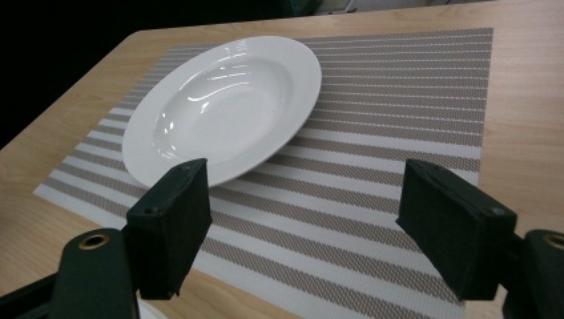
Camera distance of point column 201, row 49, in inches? 17.6 in
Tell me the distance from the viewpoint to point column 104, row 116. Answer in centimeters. 41.4 cm
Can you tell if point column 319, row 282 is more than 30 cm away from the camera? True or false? False
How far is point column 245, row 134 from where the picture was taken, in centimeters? 28.9 cm
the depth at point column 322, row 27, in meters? 0.376 m
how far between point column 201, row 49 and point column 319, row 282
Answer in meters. 0.391 m
